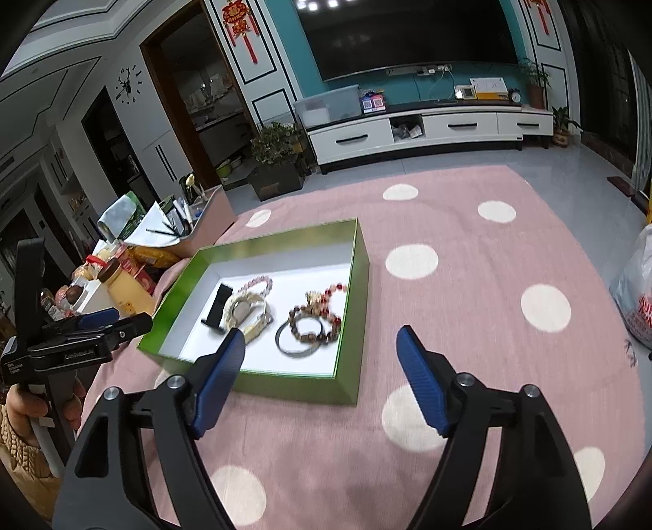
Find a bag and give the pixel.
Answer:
(640, 302)

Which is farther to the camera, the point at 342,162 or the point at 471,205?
the point at 342,162

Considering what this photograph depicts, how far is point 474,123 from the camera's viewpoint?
4.446ft

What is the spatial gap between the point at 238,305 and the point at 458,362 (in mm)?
274

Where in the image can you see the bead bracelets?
(316, 312)

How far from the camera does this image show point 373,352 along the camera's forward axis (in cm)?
24.8

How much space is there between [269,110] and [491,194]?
6.747 feet

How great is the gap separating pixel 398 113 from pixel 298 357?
1.761 m

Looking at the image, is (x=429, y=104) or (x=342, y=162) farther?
(x=342, y=162)

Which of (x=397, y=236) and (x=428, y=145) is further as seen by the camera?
(x=428, y=145)

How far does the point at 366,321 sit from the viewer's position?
0.282 m

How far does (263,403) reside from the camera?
0.238m

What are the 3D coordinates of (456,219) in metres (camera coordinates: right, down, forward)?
(0.217, -0.073, 0.361)

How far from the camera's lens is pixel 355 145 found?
1.691m

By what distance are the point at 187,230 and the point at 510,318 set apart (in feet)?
2.036

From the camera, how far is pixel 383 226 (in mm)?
409

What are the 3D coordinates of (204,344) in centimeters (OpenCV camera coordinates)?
(-17.4, 11.7, 32.8)

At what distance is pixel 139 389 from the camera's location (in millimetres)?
290

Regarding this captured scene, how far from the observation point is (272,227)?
0.528m
